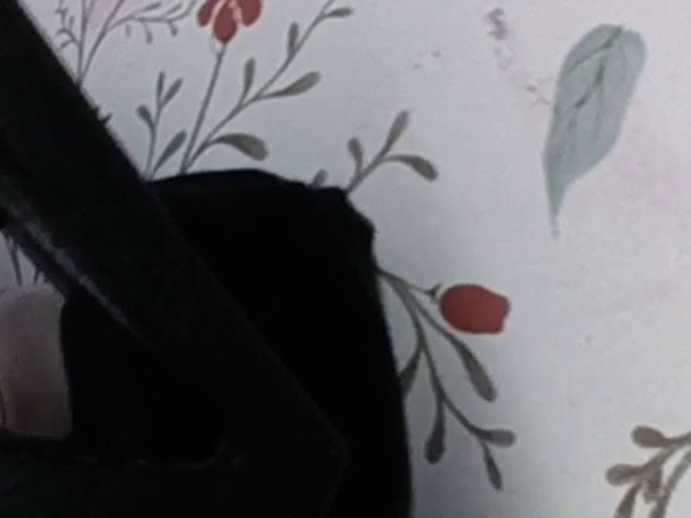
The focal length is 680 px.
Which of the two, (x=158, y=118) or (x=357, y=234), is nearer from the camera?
(x=357, y=234)

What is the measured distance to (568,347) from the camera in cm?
8.8

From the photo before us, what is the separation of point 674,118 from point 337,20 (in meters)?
0.059

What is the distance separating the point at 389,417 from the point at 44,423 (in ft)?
0.262

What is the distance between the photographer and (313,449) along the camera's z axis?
3.04 inches

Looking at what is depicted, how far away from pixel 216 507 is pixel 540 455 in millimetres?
45

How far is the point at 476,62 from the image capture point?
0.101 metres

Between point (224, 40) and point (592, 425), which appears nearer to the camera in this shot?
point (592, 425)

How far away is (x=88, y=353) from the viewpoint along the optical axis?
82mm

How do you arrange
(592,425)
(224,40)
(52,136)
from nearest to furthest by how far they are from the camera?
1. (52,136)
2. (592,425)
3. (224,40)

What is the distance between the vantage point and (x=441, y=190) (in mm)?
101

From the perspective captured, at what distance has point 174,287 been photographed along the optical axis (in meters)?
0.068

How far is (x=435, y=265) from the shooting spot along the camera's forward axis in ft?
0.326

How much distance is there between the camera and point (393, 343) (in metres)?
0.101

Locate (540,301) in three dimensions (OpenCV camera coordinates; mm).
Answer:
(27, 5, 91)

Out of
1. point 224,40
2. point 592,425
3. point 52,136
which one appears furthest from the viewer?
point 224,40

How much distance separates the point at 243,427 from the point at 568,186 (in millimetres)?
55

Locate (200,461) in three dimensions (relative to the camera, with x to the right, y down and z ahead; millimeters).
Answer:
(-16, 23, 74)

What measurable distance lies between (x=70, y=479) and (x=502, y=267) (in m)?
0.063

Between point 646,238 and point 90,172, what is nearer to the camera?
point 90,172

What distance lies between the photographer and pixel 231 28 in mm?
127

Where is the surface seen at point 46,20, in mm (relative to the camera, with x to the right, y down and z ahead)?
(-77, -65, 162)
